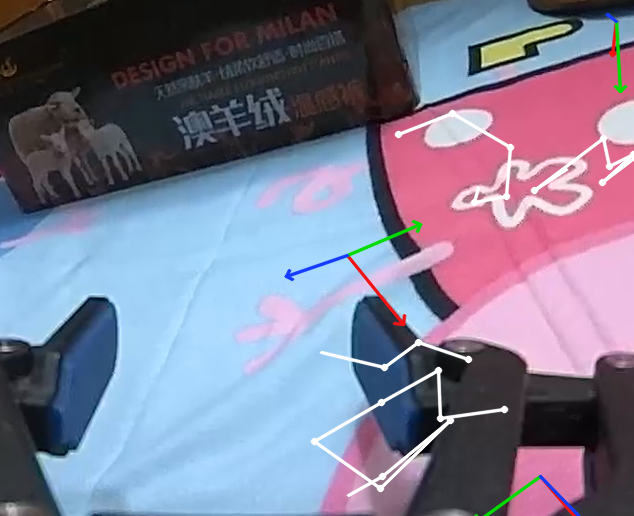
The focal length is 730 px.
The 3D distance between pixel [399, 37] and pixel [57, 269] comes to 15 cm.
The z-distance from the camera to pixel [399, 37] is 25 cm.
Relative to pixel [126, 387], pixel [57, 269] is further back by 7 cm.
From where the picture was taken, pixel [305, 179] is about 24 cm away.
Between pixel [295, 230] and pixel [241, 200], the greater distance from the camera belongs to pixel [241, 200].
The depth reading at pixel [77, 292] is 23 cm.
